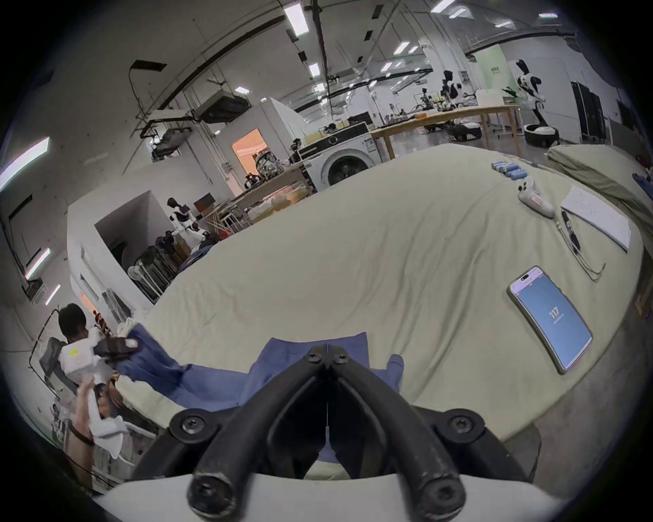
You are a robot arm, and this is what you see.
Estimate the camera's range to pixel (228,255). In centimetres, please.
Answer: 89.3 centimetres
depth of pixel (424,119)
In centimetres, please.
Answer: 115.1 centimetres
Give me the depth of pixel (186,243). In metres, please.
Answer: 4.345 metres
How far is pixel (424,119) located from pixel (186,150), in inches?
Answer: 272.8 inches
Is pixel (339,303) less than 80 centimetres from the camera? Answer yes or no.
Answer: yes
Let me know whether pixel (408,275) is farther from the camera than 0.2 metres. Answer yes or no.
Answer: yes
